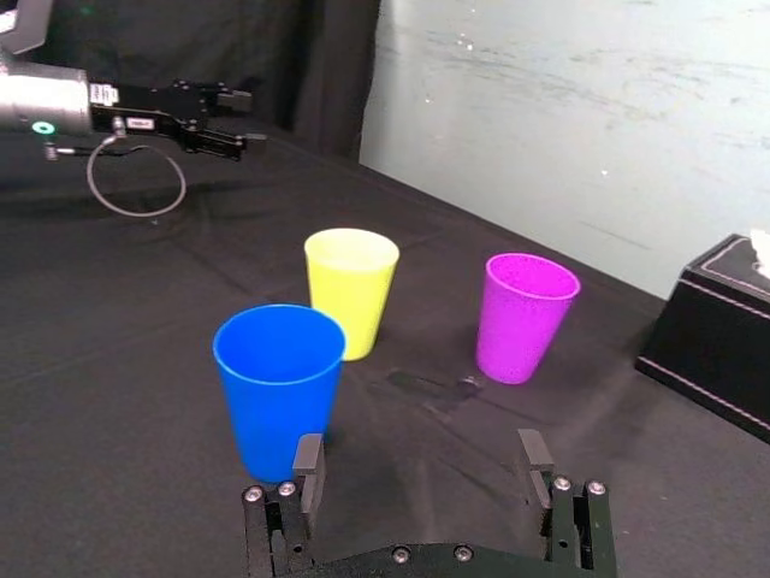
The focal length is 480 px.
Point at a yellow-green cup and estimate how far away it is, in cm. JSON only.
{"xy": [349, 294], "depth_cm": 30.9}
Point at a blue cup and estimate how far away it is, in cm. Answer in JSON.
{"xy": [277, 352], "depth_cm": 27.0}
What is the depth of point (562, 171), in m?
0.800
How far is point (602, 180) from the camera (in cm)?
75.5
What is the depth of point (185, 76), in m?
0.833
